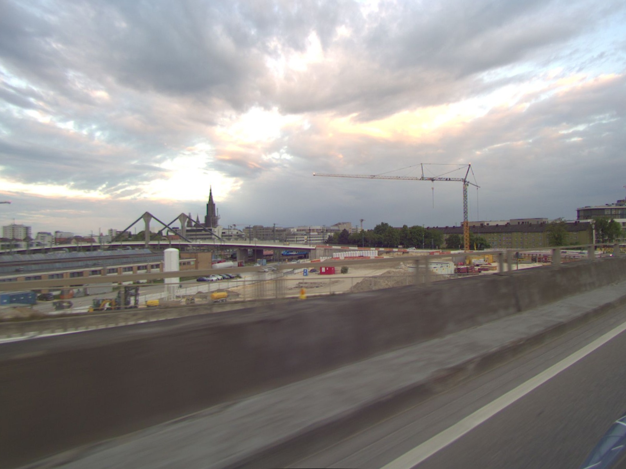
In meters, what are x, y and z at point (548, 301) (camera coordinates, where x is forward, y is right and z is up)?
(6.93, 4.21, -1.14)

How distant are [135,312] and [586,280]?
194 ft

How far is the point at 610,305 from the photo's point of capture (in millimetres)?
7143

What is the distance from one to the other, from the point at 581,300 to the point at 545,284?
1055 mm

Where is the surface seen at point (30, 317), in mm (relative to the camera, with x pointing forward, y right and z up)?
(46943, -33879, -9511)

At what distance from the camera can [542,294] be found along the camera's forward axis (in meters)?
6.79

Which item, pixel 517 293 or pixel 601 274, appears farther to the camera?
pixel 601 274

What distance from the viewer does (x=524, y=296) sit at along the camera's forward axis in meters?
6.39

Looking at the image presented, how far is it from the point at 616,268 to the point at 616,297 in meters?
2.94

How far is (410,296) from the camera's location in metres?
24.4

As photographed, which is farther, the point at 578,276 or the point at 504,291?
the point at 578,276

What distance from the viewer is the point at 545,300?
6878 mm

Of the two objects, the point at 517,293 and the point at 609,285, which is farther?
the point at 609,285

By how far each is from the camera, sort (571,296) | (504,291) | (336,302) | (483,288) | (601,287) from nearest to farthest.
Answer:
(483,288) → (504,291) → (571,296) → (601,287) → (336,302)

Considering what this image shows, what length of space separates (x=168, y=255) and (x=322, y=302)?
171ft

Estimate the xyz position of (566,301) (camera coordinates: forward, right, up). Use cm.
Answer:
(716, 470, -119)

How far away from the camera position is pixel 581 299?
7.36 m

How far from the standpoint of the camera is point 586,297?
7.64 meters

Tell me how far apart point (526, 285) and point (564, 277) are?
1764 millimetres

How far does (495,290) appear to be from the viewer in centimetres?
584

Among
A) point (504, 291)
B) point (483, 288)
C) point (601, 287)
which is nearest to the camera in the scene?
point (483, 288)

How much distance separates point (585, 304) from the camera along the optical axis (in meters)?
6.94

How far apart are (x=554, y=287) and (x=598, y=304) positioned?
2.32 feet
